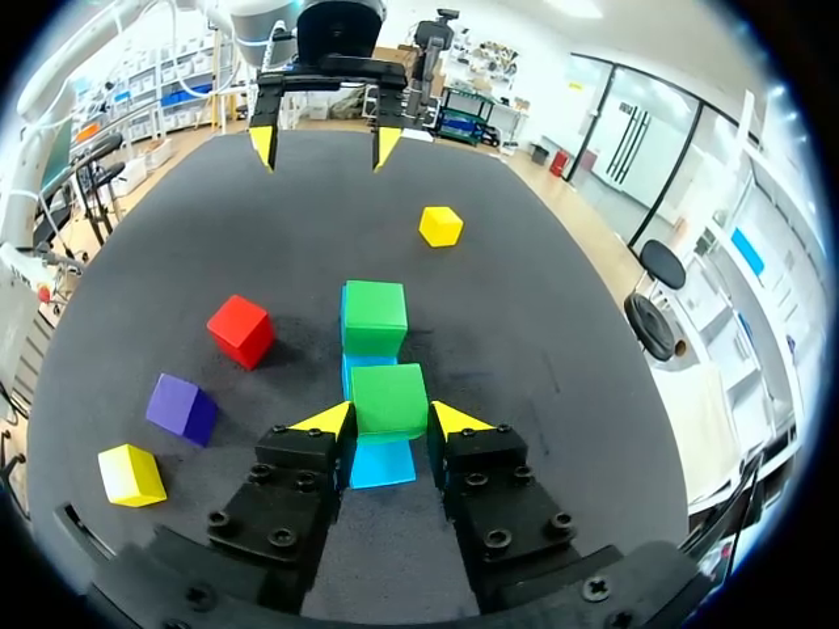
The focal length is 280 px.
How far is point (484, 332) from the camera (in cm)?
21.7
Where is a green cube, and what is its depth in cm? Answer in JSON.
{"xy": [388, 393], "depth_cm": 10.0}
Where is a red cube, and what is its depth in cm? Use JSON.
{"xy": [240, 328], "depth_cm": 14.3}
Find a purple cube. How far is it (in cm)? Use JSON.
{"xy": [181, 409], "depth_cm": 10.2}
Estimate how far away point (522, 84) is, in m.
3.180
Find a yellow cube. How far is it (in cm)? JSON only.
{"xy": [441, 226], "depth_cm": 25.7}
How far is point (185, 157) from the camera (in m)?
0.343
